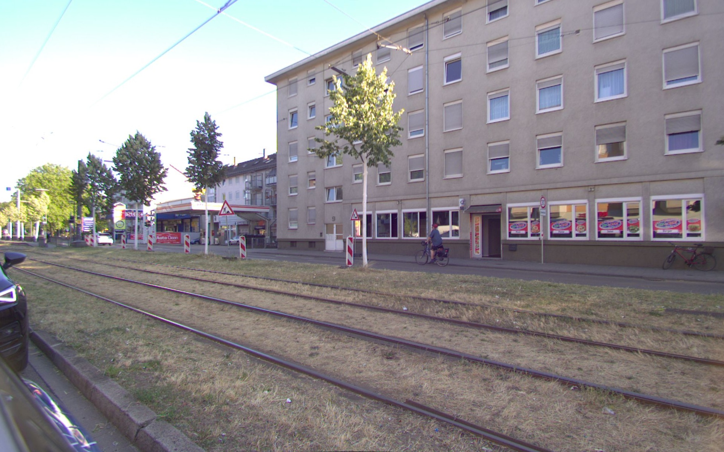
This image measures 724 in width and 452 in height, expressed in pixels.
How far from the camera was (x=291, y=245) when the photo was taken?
31242 millimetres

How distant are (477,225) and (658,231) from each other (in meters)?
7.88

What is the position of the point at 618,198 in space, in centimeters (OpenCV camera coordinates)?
(1163, -115, 1667)

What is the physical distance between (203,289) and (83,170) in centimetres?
2967

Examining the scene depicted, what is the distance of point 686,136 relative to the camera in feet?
50.9

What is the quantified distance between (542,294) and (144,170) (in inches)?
1041

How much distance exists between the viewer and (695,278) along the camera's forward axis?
12.6 meters

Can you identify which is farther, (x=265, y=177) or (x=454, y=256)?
(x=265, y=177)

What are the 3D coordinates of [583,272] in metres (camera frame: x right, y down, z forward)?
(8.86, 1.83, 14.70)

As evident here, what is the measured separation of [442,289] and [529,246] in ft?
39.4

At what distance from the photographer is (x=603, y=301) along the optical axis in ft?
23.7

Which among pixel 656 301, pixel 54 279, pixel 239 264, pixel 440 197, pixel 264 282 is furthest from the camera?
pixel 440 197

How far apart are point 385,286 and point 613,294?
502 cm

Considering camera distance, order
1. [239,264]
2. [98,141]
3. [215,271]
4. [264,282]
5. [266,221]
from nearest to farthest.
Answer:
[264,282], [215,271], [239,264], [98,141], [266,221]

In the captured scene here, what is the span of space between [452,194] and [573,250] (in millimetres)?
6758

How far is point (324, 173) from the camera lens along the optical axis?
28.7m

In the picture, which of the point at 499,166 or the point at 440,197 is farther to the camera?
the point at 499,166

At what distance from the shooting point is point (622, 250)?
16.5 metres

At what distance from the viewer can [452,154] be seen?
21.9 meters

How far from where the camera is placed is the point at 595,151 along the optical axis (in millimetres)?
17213

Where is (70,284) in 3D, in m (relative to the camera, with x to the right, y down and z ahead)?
(-8.27, 1.67, 10.89)

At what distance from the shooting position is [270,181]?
185ft

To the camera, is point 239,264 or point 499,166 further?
point 499,166
